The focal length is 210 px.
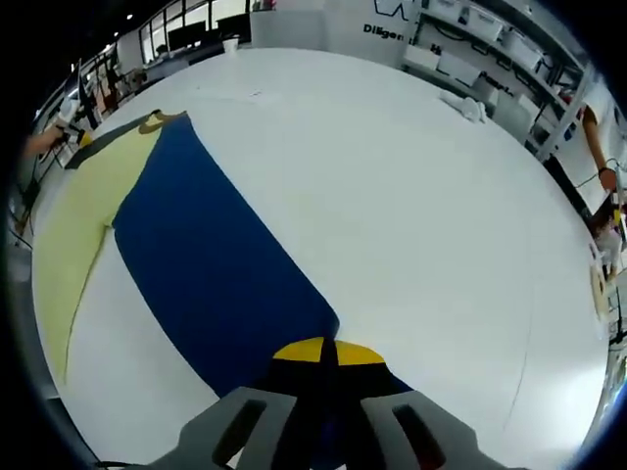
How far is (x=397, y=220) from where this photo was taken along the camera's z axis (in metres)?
0.176

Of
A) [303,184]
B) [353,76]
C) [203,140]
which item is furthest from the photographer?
[353,76]

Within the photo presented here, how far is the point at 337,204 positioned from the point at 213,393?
17.7 cm

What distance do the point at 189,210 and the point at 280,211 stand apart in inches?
3.18

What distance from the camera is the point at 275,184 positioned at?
18.0 centimetres

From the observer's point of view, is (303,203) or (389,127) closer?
(303,203)

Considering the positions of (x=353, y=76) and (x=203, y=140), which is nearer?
(x=203, y=140)

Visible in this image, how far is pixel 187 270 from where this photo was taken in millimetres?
125

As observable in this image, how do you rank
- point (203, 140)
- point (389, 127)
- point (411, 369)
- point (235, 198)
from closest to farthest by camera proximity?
point (411, 369) < point (235, 198) < point (203, 140) < point (389, 127)

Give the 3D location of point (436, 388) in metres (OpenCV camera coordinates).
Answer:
(0.083, 0.106, 0.112)

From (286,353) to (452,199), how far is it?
0.225 metres

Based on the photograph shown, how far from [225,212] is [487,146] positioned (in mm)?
506

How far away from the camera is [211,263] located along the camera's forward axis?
0.428 ft

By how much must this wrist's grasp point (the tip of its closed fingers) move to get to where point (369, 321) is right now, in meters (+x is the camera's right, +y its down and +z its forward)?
(0.019, -0.003, 0.006)

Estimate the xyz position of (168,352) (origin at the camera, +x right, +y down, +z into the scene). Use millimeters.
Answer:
(-113, 77, 103)

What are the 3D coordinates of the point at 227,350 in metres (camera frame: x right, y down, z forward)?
(-0.060, 0.064, 0.106)

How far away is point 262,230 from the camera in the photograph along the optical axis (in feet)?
0.491

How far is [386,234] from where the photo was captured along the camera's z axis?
0.552ft

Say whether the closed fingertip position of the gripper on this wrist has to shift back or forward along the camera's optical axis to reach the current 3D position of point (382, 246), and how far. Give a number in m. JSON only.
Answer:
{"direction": "forward", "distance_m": 0.035}

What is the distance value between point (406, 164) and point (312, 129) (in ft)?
0.400

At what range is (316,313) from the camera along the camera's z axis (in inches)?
4.96

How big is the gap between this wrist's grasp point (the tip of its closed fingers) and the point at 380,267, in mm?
56

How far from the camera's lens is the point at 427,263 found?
0.160 meters

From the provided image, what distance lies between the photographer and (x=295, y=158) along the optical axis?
200 millimetres

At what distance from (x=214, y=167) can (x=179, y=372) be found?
0.181m

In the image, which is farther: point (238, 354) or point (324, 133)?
point (324, 133)

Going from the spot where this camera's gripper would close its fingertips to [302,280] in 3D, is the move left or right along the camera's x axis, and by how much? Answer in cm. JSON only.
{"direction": "left", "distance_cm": 2.7}
